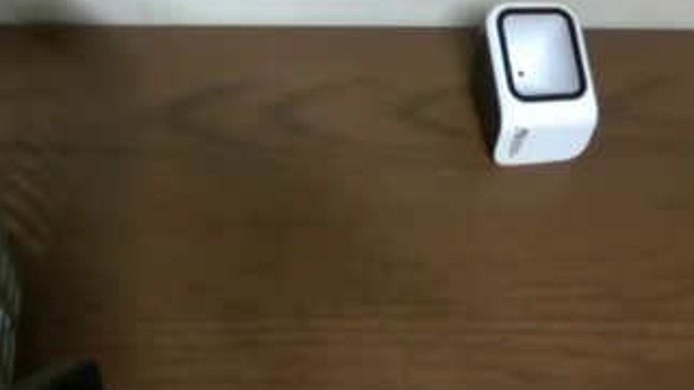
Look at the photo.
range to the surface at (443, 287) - 21.1 in
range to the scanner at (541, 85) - 22.2 in
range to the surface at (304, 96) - 24.3 in
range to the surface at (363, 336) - 20.2 in
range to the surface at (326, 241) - 21.6 in
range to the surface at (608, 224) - 22.8 in
